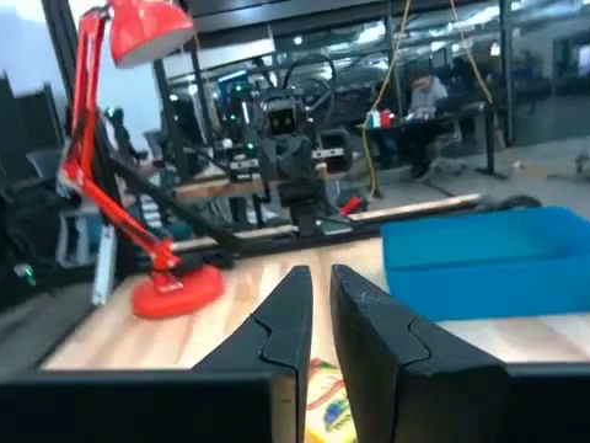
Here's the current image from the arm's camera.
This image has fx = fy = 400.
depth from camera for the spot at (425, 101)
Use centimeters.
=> Somewhere near 392.5 cm.
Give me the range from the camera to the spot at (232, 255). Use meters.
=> I'd estimate 0.751 m.
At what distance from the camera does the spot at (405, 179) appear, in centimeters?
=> Close to 419.9 cm.
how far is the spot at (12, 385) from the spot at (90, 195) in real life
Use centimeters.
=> ~65.8 cm
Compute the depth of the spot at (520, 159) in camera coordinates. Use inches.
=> The camera is 161.6 in from the spot at (520, 159).
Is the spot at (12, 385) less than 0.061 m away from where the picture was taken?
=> Yes
